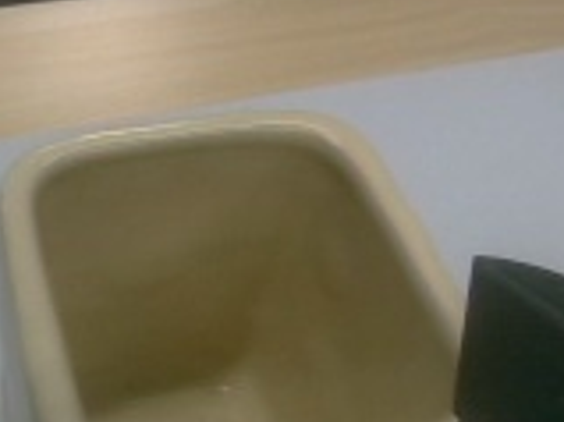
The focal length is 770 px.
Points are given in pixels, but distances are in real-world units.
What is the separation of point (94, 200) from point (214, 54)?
227 millimetres

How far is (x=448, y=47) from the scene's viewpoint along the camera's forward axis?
425 millimetres

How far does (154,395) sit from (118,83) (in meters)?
0.165

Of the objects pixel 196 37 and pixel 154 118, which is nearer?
pixel 154 118

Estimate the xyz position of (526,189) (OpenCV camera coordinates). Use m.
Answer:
(0.096, -0.008, 0.339)

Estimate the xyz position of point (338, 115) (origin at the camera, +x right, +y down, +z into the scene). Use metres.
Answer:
(0.022, -0.040, 0.338)

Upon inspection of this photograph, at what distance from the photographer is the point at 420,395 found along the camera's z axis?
164mm

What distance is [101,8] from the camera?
374mm

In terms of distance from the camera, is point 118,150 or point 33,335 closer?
point 33,335

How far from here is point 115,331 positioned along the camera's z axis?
20.1cm

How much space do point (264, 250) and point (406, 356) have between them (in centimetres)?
4.7

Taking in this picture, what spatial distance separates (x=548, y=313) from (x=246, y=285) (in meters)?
0.123

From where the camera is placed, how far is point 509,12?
458mm

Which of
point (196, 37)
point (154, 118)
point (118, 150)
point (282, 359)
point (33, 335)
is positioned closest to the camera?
point (33, 335)

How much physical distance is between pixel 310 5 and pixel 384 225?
275mm

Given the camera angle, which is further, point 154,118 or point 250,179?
point 154,118

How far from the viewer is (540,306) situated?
0.091 metres

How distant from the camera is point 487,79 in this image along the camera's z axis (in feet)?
1.239

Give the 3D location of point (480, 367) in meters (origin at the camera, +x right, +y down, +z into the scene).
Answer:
(0.024, 0.019, 0.100)

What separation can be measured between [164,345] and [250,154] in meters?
0.074

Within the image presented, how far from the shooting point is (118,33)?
367mm

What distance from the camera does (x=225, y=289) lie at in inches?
8.11

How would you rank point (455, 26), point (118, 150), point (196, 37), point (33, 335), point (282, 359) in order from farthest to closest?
1. point (455, 26)
2. point (196, 37)
3. point (282, 359)
4. point (118, 150)
5. point (33, 335)
